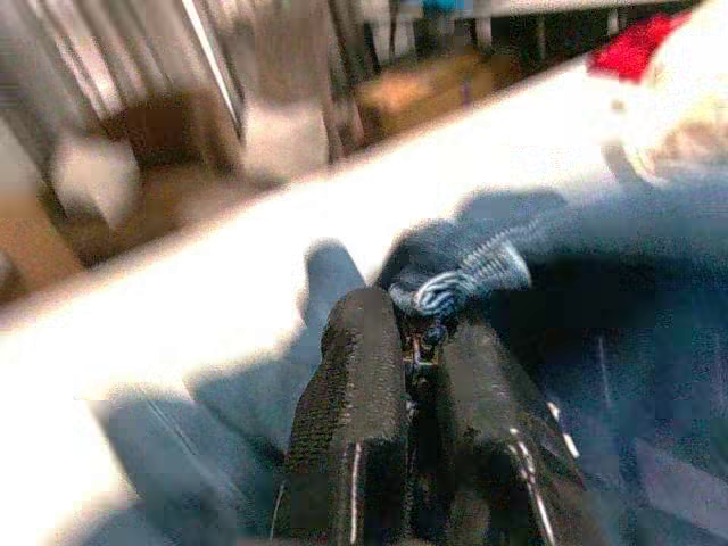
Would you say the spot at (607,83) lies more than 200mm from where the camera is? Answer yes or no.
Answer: yes
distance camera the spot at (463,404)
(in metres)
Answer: 0.063m
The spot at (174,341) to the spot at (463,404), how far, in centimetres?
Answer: 37.5cm
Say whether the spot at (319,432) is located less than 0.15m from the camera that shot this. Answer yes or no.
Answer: yes
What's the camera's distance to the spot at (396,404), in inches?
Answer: 2.5in
